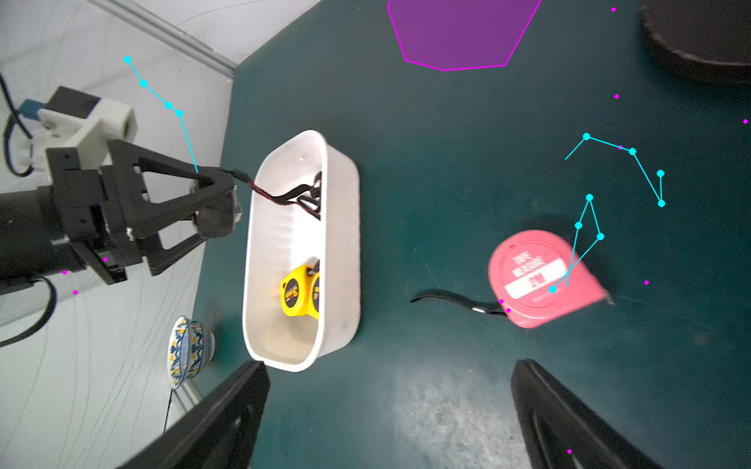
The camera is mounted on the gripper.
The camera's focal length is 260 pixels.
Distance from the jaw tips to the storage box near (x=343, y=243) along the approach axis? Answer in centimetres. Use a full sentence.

Along the gripper's pointing direction, the storage box near (x=343, y=243) lies ahead of the fingertips by 19.5 centimetres.

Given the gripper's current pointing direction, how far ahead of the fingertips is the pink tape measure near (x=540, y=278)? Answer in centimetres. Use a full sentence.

The approach depth from the fingertips to the pink tape measure near (x=540, y=278) is about 8.9 centimetres.

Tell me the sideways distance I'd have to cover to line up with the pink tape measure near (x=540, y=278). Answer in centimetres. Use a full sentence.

Measured sideways from the fingers, the position of the pink tape measure near (x=540, y=278) is 10.6 centimetres right.

